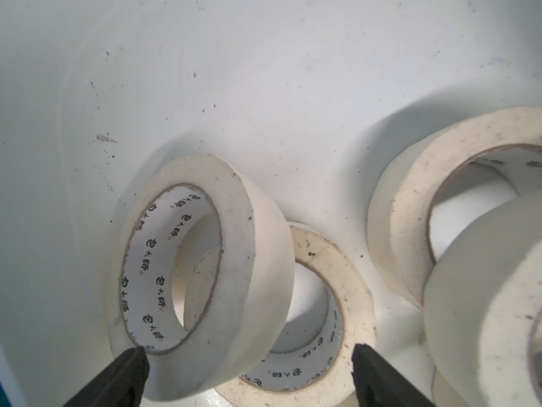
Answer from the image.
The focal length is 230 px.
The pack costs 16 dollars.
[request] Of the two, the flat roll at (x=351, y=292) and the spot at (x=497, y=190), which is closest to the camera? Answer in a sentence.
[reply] Of the flat roll at (x=351, y=292) and the spot at (x=497, y=190), the shallower in depth is the flat roll at (x=351, y=292).
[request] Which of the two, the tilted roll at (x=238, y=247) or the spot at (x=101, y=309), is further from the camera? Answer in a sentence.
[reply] Of the pair the tilted roll at (x=238, y=247) and the spot at (x=101, y=309), the one farther out is the spot at (x=101, y=309).
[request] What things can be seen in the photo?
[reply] Rolls of tape, white surface, gripper fingers
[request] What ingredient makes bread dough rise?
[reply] Yeast
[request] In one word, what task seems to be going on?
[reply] Picking
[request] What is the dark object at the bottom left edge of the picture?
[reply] It is one of the gripper's black fingers.
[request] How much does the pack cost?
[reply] The pack costs 16 dollars.
